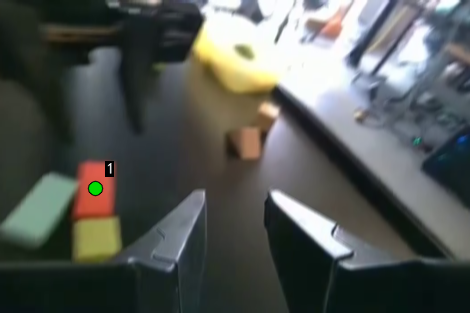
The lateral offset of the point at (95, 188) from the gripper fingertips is 11.9 centimetres to the left.
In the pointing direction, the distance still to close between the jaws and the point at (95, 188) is 14.4 centimetres.
